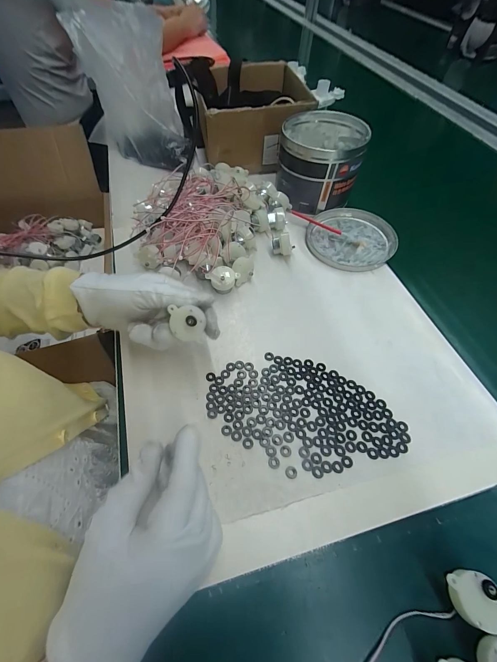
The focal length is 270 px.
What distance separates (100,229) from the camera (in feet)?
2.216

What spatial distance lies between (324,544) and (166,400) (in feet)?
0.631

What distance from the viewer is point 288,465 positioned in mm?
261

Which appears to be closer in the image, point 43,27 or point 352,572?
point 352,572

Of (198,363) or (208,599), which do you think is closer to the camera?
(208,599)

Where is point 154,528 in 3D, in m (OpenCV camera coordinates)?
(-0.060, 0.126, 0.168)

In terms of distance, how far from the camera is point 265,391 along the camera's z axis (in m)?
0.300

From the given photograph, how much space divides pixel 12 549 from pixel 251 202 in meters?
0.443

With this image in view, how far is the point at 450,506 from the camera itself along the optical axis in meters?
0.251

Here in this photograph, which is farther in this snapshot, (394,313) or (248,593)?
(394,313)

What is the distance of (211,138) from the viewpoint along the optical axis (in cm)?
48.1

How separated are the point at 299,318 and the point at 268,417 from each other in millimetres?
136

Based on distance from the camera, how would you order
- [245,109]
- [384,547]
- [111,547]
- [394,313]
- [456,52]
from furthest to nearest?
1. [456,52]
2. [245,109]
3. [394,313]
4. [384,547]
5. [111,547]

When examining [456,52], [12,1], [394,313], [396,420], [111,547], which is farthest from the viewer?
[456,52]

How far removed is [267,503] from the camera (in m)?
0.244

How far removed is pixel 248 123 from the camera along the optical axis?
0.467 metres

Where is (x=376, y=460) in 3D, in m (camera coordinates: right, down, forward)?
(0.120, 0.124, 0.268)

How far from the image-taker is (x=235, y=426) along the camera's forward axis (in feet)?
0.914

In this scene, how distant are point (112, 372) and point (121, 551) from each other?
1.128ft

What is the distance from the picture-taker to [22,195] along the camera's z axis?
58.7cm

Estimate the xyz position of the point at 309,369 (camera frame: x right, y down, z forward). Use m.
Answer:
(0.068, 0.045, 0.317)

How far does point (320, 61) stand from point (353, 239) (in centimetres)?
102.3

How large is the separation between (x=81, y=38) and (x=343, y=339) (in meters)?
0.649
